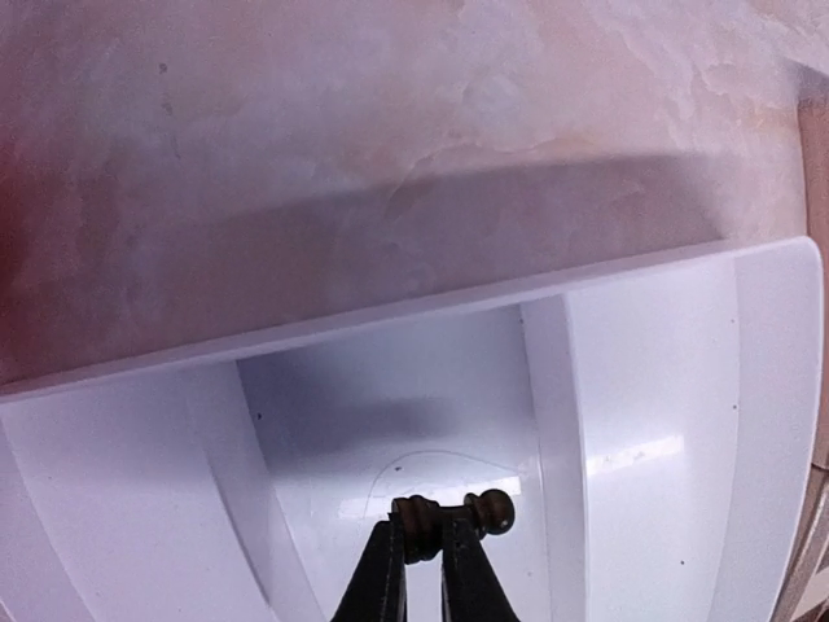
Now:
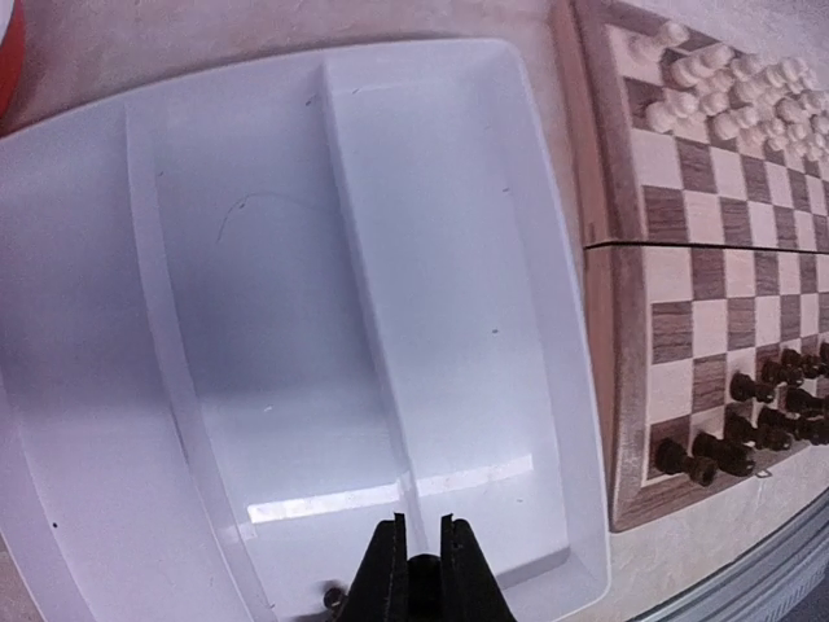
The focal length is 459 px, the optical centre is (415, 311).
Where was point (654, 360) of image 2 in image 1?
[820, 572]
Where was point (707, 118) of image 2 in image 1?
out of view
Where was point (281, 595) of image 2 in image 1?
out of view
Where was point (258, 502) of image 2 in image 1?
out of view
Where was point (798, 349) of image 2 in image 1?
out of view
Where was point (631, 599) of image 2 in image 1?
out of view
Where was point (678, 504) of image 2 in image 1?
out of view
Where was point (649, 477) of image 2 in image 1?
out of view
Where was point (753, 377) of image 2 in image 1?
out of view
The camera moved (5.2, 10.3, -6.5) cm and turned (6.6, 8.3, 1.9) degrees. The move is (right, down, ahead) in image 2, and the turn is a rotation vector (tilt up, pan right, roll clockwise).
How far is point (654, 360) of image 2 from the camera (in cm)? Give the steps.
Same point in image 1: (820, 572)
Lens distortion: too large to triangulate
Depth ≈ 20.0 cm
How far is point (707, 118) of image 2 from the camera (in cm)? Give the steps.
Same point in image 1: out of view, so can't triangulate
Depth ≈ 21.2 cm
